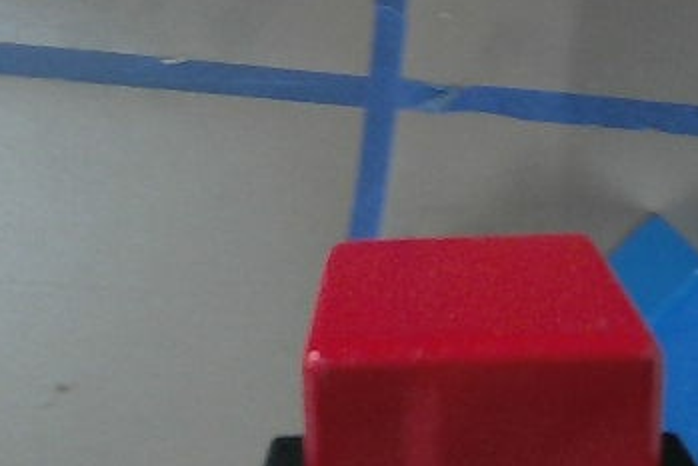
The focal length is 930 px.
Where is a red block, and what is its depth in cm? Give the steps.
Position in the image: (483, 375)
Opposite edges: (307, 433), (659, 433)
Size in the image = 659 - 307 = 352 px
Actual size ≈ 4.8 cm
Distance from the camera = focal length · actual size / size in the image = 930 · 4.8 / 352 = 12.7 cm
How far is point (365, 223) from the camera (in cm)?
29.8
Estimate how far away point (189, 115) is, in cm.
28.6
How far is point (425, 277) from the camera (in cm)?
15.1
